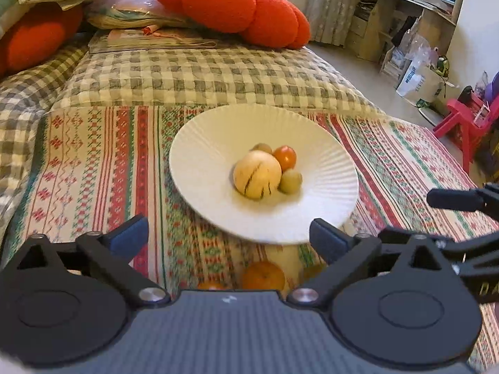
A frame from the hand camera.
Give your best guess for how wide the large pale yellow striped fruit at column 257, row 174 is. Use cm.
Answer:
5.5 cm
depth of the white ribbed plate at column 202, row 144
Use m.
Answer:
0.307 m
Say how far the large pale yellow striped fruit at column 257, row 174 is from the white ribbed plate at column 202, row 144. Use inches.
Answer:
3.2 in
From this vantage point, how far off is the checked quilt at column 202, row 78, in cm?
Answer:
37.0 cm
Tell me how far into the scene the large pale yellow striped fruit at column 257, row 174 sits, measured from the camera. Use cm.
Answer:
26.4 cm
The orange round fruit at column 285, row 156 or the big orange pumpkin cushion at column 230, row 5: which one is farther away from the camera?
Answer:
The big orange pumpkin cushion
